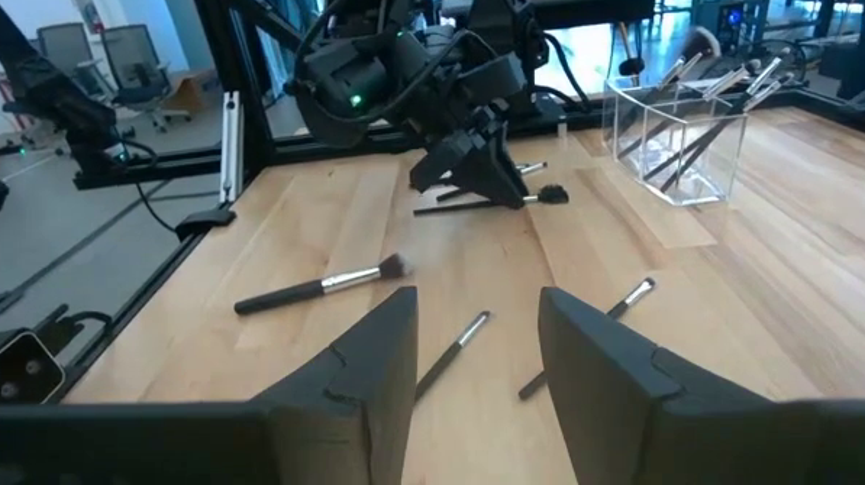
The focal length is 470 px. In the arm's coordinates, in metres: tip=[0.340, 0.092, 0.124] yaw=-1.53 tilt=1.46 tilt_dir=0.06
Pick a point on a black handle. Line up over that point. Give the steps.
Black handle: at (307, 290)
Going straight down, the gripper lands: below the image
Error right in the image ≈ -0.128 m
Error up in the image ≈ 0.214 m
Image right, in the arm's axes = (cos(yaw), sin(yaw)) = (cos(-1.53), sin(-1.53)) = (0.041, -0.999)
Image up, in the arm's axes = (-sin(yaw), cos(yaw)) = (0.999, 0.041)
Move = error right · image right + error up · image up = -0.128 · (0.041, -0.999) + 0.214 · (0.999, 0.041) = (0.209, 0.137) m
Goal = tip + move = (0.340, 0.092) + (0.209, 0.137) = (0.549, 0.229) m
Length of the move = √(0.209² + 0.137²) = 0.250 m
Already lined up (within 0.02 m)? 0.250 ≥ 0.02, so no
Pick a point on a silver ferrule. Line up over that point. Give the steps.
Silver ferrule: at (478, 320)
Going straight down, the gripper lands: below the image
Error right in the image ≈ 0.000 m
Error up in the image ≈ 0.167 m
Image right, in the arm's axes = (cos(yaw), sin(yaw)) = (cos(-1.53), sin(-1.53)) = (0.041, -0.999)
Image up, in the arm's axes = (-sin(yaw), cos(yaw)) = (0.999, 0.041)
Move = error right · image right + error up · image up = 0.000 · (0.041, -0.999) + 0.167 · (0.999, 0.041) = (0.167, 0.007) m
Goal = tip + move = (0.340, 0.092) + (0.167, 0.007) = (0.507, 0.099) m
Length of the move = √(0.167² + 0.007²) = 0.167 m
Already lined up (within 0.02 m)? 0.167 ≥ 0.02, so no
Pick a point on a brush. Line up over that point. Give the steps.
Brush: at (391, 268)
Going straight down, the gripper lands: below the image
Error right in the image ≈ -0.065 m
Error up in the image ≈ 0.233 m
Image right, in the arm's axes = (cos(yaw), sin(yaw)) = (cos(-1.53), sin(-1.53)) = (0.041, -0.999)
Image up, in the arm's axes = (-sin(yaw), cos(yaw)) = (0.999, 0.041)
Move = error right · image right + error up · image up = -0.065 · (0.041, -0.999) + 0.233 · (0.999, 0.041) = (0.230, 0.074) m
Goal = tip + move = (0.340, 0.092) + (0.230, 0.074) = (0.570, 0.166) m
Length of the move = √(0.230² + 0.074²) = 0.242 m
Already lined up (within 0.02 m)? 0.242 ≥ 0.02, so no
